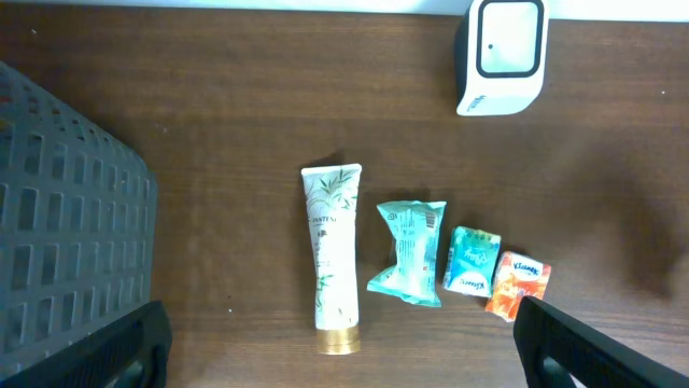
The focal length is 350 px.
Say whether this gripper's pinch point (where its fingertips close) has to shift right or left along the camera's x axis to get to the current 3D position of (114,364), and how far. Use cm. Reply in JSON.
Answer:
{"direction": "left", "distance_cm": 4.8}

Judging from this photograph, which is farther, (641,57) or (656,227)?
(641,57)

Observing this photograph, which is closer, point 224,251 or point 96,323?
point 96,323

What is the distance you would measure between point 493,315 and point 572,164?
0.724 ft

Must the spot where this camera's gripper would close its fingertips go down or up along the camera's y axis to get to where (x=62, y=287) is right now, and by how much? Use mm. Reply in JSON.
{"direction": "down", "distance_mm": 37}

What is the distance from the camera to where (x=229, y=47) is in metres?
0.46

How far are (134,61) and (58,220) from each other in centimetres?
28.9

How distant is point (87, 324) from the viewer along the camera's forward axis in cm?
29.7

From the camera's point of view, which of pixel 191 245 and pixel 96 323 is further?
pixel 191 245

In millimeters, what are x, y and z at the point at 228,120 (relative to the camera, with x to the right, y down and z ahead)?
(-151, -96, 451)

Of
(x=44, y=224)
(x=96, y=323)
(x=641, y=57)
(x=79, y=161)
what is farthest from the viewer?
(x=641, y=57)

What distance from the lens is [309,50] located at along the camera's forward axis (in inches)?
18.33

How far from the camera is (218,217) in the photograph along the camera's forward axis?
436mm

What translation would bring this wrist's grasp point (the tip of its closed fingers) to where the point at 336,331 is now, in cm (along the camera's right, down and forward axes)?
(-0.9, 11.4, 28.2)

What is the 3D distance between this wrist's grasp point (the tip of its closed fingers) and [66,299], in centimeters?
28.0

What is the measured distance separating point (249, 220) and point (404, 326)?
0.23m

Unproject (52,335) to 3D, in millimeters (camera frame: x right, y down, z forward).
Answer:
(-215, 103, 254)

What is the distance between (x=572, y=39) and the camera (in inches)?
18.66

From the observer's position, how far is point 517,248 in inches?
17.23

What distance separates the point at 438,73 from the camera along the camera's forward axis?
46.5 cm

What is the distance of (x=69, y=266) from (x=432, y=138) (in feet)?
1.30

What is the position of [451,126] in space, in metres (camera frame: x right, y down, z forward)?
(0.138, -0.089, 0.456)

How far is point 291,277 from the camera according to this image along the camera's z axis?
0.43m

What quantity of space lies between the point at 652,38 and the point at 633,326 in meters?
0.39

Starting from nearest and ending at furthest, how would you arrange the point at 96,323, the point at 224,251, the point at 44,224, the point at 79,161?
the point at 44,224
the point at 79,161
the point at 96,323
the point at 224,251

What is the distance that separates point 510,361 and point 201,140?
0.47m

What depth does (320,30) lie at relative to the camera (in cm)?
46.9
